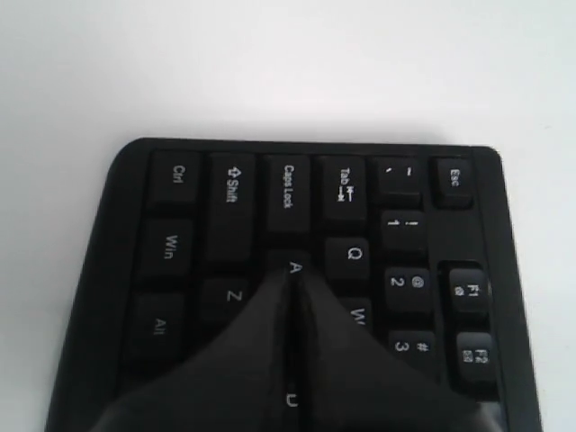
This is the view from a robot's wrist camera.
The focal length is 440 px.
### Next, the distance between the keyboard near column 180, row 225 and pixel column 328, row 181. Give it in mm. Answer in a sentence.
From the keyboard near column 180, row 225 to pixel column 328, row 181 it is 51 millimeters.

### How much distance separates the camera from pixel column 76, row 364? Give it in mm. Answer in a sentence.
The estimated depth of pixel column 76, row 364 from the camera is 132 millimeters.

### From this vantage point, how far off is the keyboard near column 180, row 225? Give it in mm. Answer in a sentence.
From the lens, the keyboard near column 180, row 225 is about 143 millimeters away.

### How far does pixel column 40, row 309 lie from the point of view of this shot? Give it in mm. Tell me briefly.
Pixel column 40, row 309 sits 149 millimeters from the camera.

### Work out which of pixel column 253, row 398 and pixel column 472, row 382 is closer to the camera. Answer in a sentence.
Looking at pixel column 253, row 398 and pixel column 472, row 382, the camera sits closer to pixel column 253, row 398.

